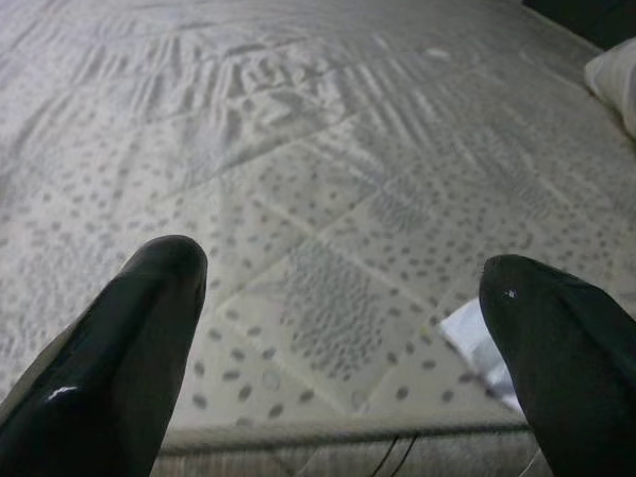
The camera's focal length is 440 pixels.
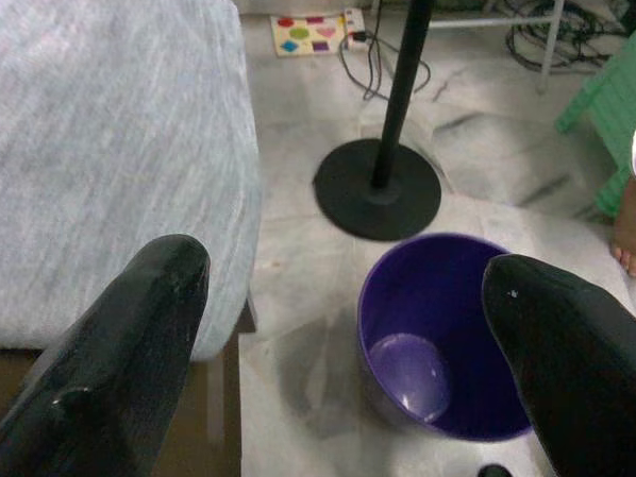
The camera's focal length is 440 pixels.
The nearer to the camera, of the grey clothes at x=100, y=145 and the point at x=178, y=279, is the point at x=178, y=279.
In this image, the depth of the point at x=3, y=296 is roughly 0.120 metres.
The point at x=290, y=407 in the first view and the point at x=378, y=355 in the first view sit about 0.060 metres from each other.
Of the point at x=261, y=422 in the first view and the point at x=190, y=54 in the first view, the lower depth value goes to the point at x=261, y=422 in the first view.
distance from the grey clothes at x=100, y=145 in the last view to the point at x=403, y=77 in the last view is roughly 0.657 metres
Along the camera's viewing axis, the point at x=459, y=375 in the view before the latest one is 0.249 metres out.
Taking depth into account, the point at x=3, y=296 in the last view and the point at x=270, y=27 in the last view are 1.267 metres apart.
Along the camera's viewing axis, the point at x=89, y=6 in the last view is 0.149 metres out.
